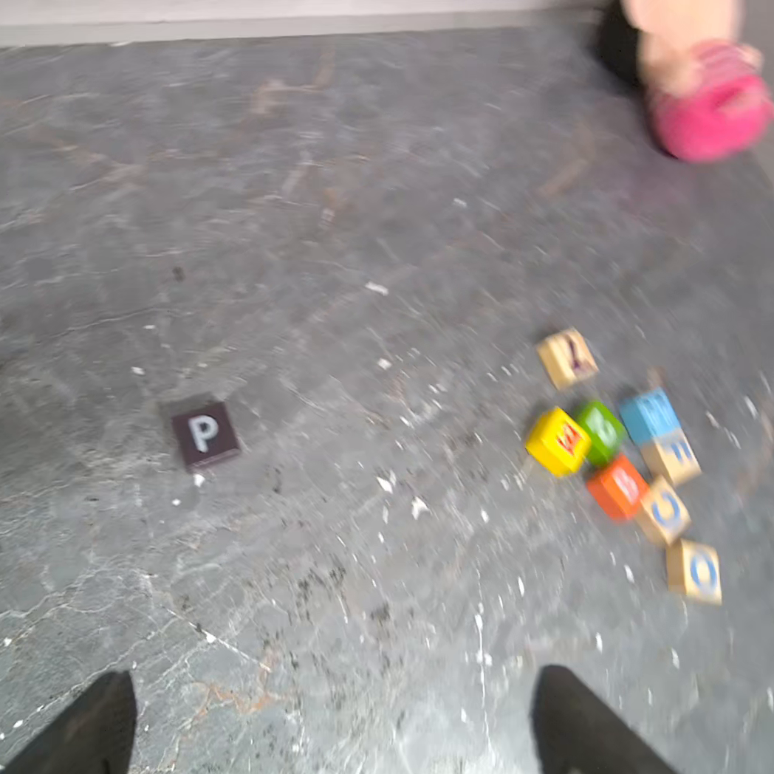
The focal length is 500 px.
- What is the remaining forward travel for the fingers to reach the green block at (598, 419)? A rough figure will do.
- approximately 25 cm
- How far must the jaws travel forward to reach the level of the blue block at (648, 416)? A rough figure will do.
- approximately 26 cm
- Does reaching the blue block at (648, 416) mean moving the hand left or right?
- right
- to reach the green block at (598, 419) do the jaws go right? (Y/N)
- Y
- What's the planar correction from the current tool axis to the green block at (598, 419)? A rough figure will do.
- 18 cm to the right, 7 cm down
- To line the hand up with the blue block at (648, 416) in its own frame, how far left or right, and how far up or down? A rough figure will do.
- 22 cm to the right, 7 cm down
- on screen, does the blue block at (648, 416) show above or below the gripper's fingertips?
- above
